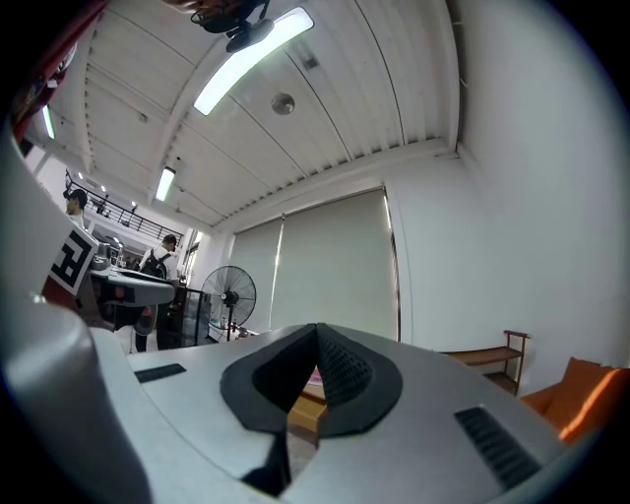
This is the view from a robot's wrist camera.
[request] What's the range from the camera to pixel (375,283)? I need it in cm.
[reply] 152.7 centimeters
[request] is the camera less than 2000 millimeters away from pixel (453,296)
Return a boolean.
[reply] true
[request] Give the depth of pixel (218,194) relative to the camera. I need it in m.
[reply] 2.539 meters
